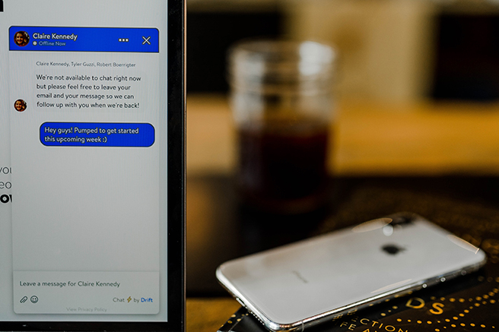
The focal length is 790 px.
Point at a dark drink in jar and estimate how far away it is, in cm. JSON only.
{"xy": [281, 122], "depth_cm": 56.8}
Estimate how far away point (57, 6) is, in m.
0.385
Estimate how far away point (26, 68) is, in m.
0.388
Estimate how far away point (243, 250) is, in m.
0.505
